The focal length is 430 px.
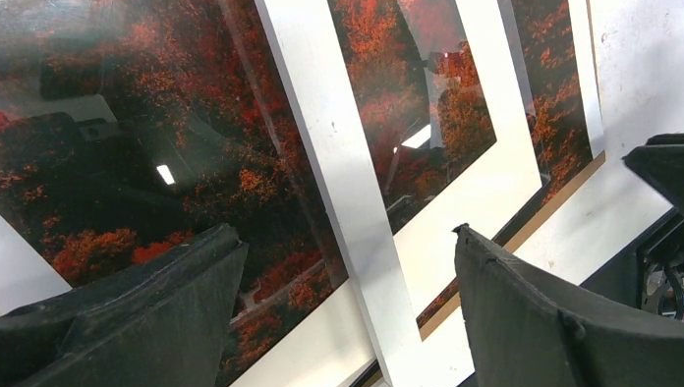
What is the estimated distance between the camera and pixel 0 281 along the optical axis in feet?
0.401

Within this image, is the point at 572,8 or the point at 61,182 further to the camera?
the point at 572,8

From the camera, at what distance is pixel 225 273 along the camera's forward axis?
5.35 inches

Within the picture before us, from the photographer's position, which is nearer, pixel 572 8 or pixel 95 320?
pixel 95 320

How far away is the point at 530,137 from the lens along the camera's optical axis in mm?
235

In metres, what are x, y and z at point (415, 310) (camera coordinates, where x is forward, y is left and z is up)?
(0.215, -0.037, -0.059)

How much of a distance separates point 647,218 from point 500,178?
0.213 metres

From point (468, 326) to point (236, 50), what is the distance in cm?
11.5

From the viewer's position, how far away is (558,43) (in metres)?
0.230

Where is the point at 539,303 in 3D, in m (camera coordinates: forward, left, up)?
(0.080, -0.038, -0.021)

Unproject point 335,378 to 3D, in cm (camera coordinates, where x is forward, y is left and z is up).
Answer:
(19.8, 0.3, -8.6)

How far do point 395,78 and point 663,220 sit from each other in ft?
1.094

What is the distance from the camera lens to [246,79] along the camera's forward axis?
14.5 centimetres

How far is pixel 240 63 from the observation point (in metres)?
0.142

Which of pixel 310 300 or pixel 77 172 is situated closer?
pixel 77 172

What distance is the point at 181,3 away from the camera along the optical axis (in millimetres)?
129

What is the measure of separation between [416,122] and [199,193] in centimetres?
9.7

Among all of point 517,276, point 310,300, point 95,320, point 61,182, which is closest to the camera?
point 95,320

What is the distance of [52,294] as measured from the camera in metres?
0.130

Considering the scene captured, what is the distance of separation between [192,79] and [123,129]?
26 mm

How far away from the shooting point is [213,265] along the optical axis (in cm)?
12.5

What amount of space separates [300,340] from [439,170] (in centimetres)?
10.0

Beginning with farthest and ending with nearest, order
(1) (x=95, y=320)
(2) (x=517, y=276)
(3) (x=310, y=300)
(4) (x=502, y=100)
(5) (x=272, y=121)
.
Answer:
(4) (x=502, y=100), (3) (x=310, y=300), (5) (x=272, y=121), (2) (x=517, y=276), (1) (x=95, y=320)
